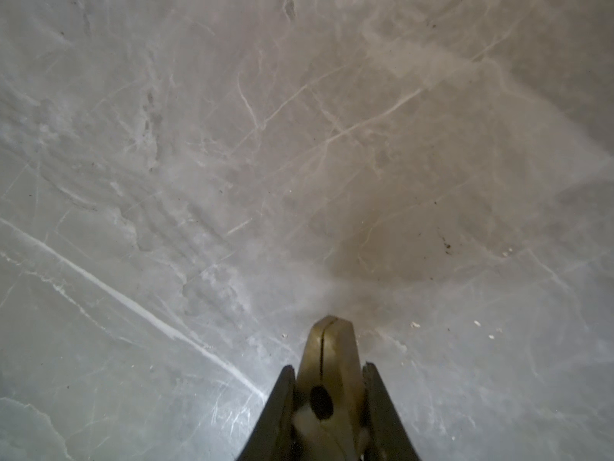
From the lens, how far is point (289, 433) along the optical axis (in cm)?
7.9

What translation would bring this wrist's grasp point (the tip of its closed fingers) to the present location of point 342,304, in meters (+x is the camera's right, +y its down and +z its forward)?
(0.012, -0.016, 0.036)

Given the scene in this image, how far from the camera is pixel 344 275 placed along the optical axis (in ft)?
0.426

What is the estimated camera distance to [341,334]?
77 mm

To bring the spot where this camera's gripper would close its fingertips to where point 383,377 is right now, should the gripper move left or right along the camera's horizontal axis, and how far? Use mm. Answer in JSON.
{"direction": "right", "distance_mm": 32}

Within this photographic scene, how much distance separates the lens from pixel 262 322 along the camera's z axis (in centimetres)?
13.9

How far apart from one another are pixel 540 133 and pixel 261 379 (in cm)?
17.7

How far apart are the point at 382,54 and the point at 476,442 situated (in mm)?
183

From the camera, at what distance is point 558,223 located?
112mm

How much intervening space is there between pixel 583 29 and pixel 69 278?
0.930 feet

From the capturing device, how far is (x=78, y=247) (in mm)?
155

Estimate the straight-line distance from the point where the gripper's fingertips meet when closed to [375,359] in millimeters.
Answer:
46

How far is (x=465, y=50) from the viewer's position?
11.5 centimetres

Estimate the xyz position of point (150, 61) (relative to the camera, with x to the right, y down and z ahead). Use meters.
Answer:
(-0.080, -0.082, 0.140)

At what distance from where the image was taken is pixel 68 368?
161 mm

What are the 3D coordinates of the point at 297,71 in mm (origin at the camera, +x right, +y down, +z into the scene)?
(-4, -72, 128)

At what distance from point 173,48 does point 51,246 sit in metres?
0.124

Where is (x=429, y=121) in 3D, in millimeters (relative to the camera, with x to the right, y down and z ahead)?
(58, -48, 119)

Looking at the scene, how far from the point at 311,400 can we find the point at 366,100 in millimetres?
118

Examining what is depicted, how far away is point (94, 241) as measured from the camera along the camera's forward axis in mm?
152

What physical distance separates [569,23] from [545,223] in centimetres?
8.3

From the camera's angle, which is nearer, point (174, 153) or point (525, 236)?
point (525, 236)

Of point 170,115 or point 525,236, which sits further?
point 170,115

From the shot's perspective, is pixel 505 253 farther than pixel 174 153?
No

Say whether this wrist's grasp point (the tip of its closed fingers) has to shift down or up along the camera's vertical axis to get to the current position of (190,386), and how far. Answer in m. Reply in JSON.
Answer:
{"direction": "down", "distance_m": 0.030}
